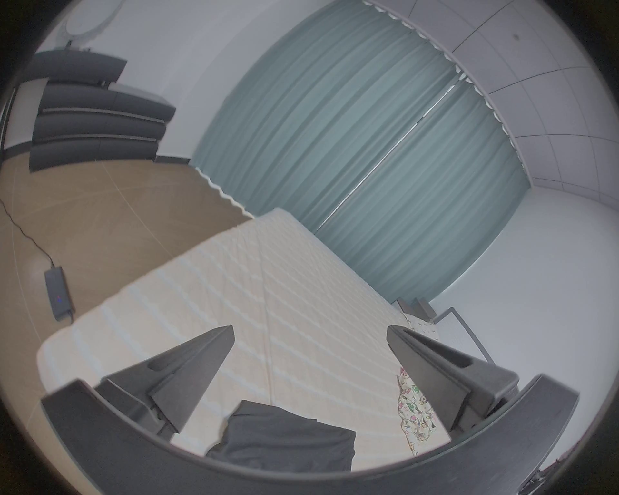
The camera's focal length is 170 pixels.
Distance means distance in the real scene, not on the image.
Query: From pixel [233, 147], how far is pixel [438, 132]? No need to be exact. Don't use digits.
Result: Two hundred seven centimetres
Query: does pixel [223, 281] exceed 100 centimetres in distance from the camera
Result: Nope
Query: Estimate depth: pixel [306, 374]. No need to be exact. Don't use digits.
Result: Thirty-eight centimetres
